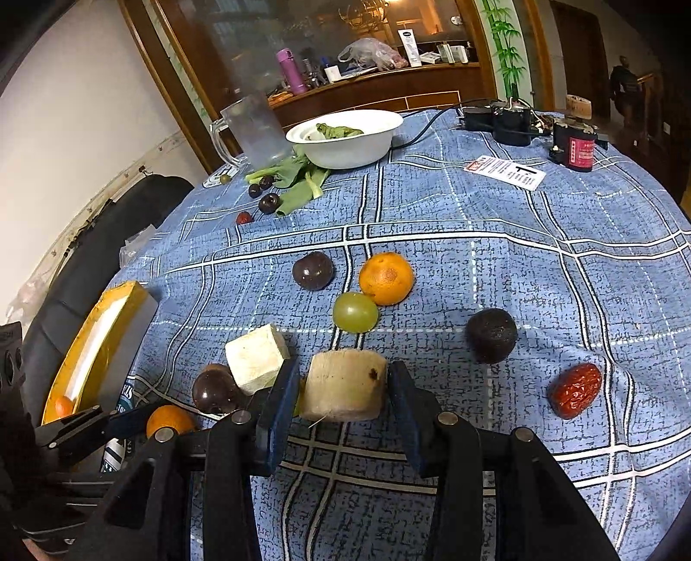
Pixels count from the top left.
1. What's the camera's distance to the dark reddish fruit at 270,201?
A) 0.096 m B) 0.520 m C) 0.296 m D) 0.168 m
C)
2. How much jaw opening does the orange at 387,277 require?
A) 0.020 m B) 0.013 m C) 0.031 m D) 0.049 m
C)
